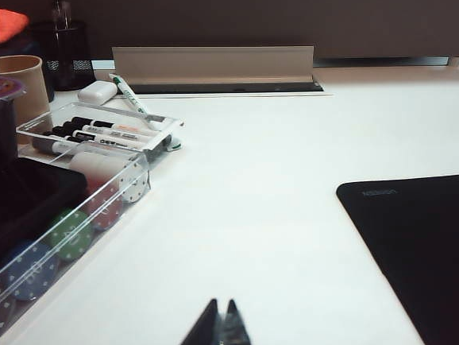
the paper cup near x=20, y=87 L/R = Left.
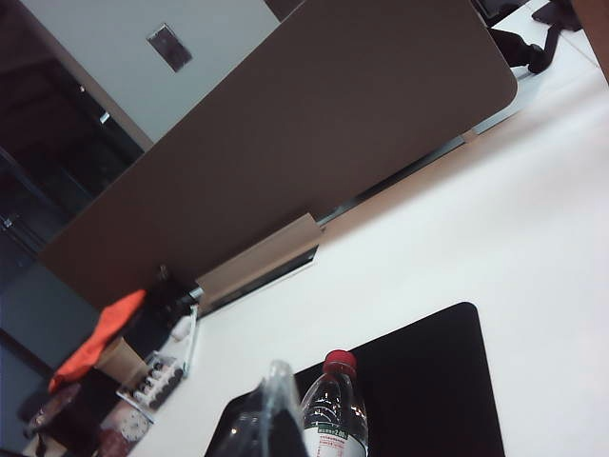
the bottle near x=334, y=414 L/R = Right.
